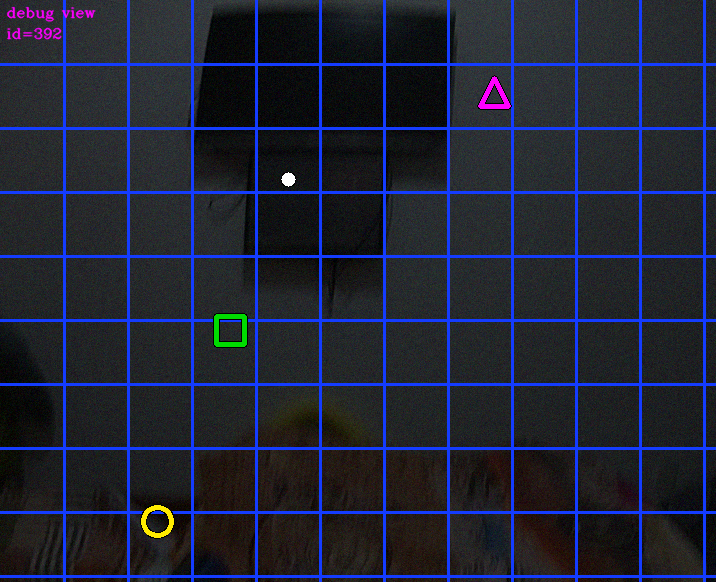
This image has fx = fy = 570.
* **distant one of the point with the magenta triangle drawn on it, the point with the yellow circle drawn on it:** the point with the magenta triangle drawn on it
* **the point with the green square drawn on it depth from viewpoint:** 1.68m
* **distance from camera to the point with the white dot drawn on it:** 1.58m
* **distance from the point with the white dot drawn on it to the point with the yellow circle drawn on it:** 0.96m
